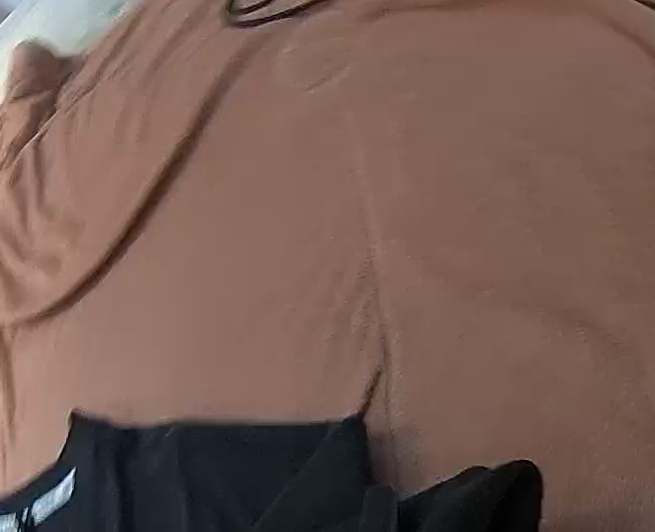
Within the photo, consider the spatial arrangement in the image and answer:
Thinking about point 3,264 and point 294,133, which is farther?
point 3,264

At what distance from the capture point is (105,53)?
677 mm

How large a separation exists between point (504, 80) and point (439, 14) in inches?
3.10

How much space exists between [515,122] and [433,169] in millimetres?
41

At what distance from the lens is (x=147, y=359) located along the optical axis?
1.147ft

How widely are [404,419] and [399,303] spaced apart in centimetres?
4.9

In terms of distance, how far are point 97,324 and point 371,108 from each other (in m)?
0.228

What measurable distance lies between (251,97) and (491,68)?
7.04 inches

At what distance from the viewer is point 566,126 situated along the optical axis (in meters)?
0.239

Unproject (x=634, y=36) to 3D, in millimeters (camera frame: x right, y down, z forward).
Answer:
(124, -102, 238)

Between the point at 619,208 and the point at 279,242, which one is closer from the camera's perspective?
the point at 619,208

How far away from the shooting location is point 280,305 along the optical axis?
0.294 meters

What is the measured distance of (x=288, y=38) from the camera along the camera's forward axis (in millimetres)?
419

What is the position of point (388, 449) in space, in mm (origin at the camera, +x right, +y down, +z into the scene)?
(20, 62, 214)

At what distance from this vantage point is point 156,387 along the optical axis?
1.084 ft

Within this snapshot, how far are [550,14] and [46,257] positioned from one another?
17.03 inches

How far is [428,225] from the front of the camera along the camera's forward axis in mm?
258

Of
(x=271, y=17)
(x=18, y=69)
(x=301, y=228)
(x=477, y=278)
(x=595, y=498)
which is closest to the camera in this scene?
(x=595, y=498)

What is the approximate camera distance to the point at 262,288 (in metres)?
0.311

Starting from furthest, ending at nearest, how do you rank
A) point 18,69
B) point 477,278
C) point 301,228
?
point 18,69 → point 301,228 → point 477,278

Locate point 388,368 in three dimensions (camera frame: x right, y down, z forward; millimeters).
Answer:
(22, 37, 234)

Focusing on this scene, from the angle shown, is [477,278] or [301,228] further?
[301,228]

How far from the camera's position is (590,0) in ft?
0.862
